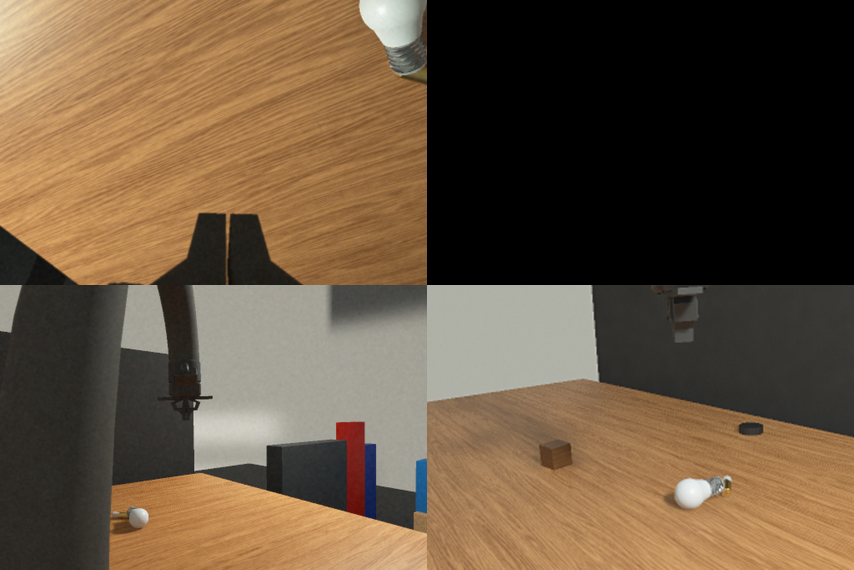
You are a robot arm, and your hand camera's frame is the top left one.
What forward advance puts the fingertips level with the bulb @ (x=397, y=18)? 19.3 cm
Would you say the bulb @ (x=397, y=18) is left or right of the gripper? Right
